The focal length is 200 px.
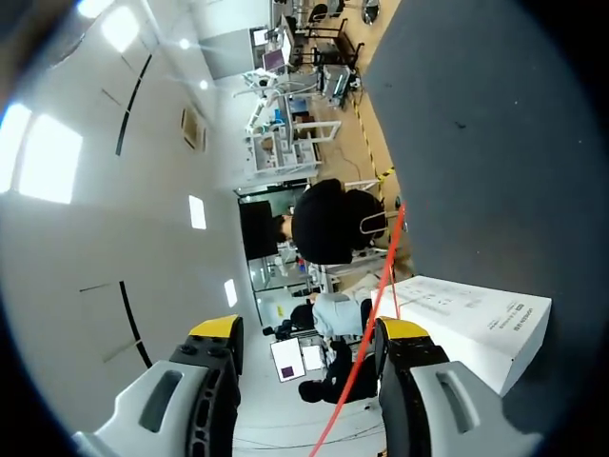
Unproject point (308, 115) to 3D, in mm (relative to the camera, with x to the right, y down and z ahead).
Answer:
(-19, -2755, 4162)

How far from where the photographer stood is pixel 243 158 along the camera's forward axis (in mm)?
4380

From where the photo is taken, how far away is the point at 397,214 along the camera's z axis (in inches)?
59.86

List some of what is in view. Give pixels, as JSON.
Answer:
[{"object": "red tape", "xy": [373, 315]}]

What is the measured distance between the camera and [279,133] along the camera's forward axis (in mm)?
4338

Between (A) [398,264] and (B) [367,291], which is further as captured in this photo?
(A) [398,264]

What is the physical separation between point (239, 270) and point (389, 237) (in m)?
4.57

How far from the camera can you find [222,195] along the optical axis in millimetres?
4826

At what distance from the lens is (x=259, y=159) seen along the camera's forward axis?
431.9 centimetres

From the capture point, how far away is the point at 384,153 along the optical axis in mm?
1686

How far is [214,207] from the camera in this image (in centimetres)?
420.8

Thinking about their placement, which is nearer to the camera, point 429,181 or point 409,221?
point 429,181

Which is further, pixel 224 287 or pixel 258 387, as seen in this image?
pixel 224 287

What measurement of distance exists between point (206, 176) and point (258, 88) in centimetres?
244.4

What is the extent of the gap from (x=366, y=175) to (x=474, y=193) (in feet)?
7.07

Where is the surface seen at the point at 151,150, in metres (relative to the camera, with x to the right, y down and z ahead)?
(-2.046, -1.061, 1.839)

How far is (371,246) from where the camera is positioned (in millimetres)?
2354

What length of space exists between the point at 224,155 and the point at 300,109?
2237 millimetres
